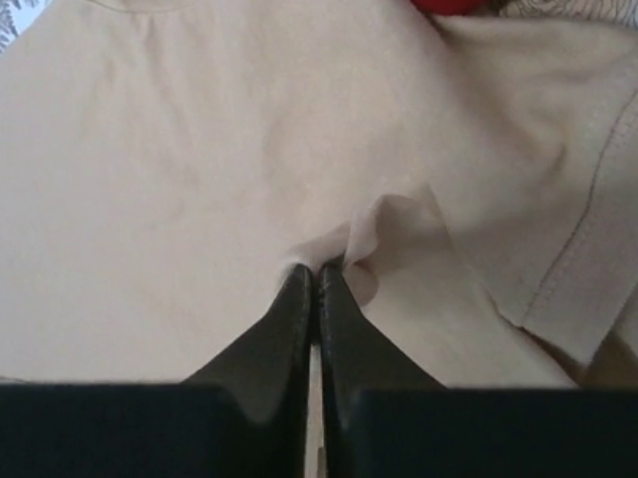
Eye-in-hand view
Compared with point (x=373, y=376), is point (x=379, y=251) farther from the camera? Reply YES or NO.
Answer: YES
Between point (x=144, y=392) and point (x=356, y=122), which is further from where the shot was taken?
Answer: Point (x=356, y=122)
Can you measure point (x=356, y=122) to point (x=138, y=87) in inches?
Answer: 4.9 inches
How far from the camera would you say point (x=626, y=417) is in inches?
Answer: 1.3 inches
Say whether point (x=93, y=210) is located less than 23 inches from the camera that shot this. Reply YES or NO.
Answer: YES
How much distance separates the camera from point (x=138, y=87) in inches?
Answer: 10.7 inches
Find the real distance, not the image one, between point (x=373, y=376) and point (x=379, y=251). Use inches.
Answer: 3.6 inches
I want to know how far point (x=93, y=210) is from point (x=626, y=417). Use inches.
Answer: 13.1 inches
